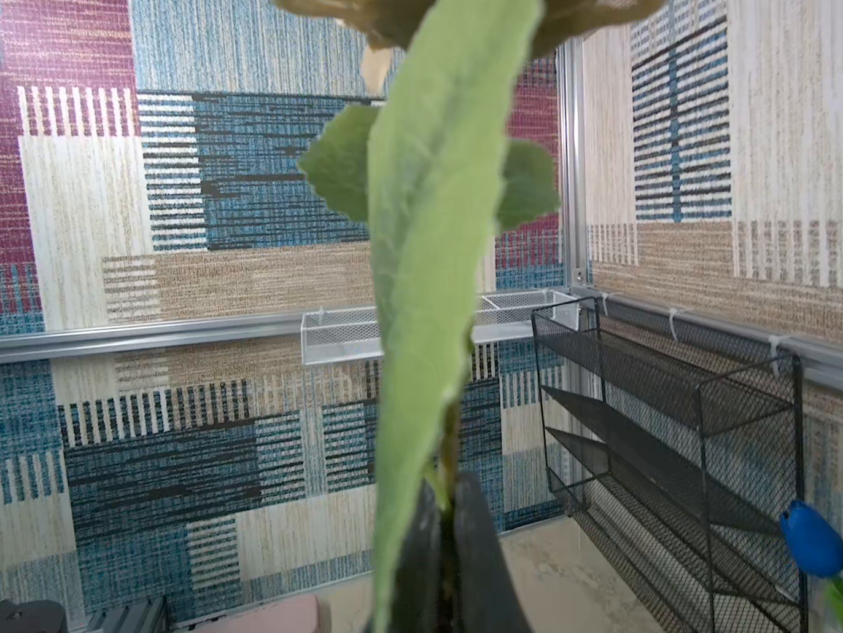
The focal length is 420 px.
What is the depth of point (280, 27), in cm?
62.3
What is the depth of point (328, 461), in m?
0.700
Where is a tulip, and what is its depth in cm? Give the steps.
Location: (819, 550)
Opposite edges: (794, 559), (828, 524)
Size in the image = sqrt((828 - 794)^2 + (559 - 524)^2) = 49 px
Actual size ≈ 3.5 cm
Distance = focal length * actual size / size in the image = 420 * 3.5 / 49 = 30.0 cm
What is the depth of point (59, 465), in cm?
59.2
